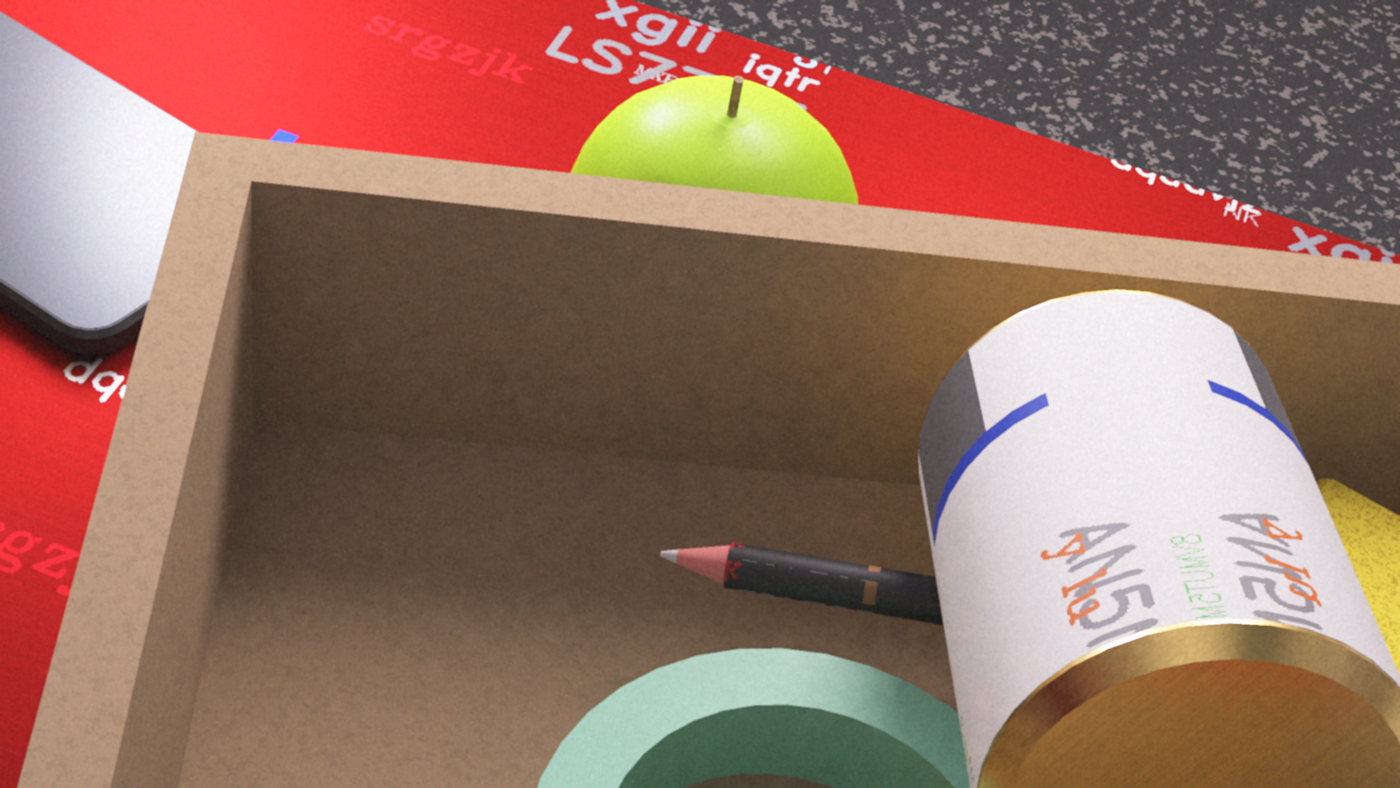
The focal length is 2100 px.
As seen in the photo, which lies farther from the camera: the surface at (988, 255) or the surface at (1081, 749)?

The surface at (988, 255) is the more distant one.

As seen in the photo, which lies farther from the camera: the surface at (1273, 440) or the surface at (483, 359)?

The surface at (483, 359) is the more distant one.

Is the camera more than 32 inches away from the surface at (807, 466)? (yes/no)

no

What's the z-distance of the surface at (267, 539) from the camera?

18.2 inches from the camera.

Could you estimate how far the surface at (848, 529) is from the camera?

It's roughly 19.2 inches from the lens.

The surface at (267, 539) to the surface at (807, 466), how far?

approx 5.0 inches

